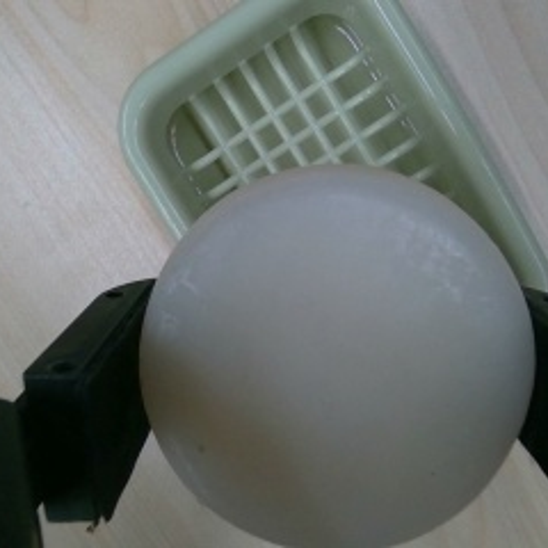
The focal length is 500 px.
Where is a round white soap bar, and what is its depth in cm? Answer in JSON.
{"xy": [339, 352], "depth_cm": 7.5}
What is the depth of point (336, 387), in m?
0.076
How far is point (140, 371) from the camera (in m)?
0.083
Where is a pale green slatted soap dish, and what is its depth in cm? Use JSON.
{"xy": [304, 85], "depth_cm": 15.2}
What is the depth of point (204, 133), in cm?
15.4
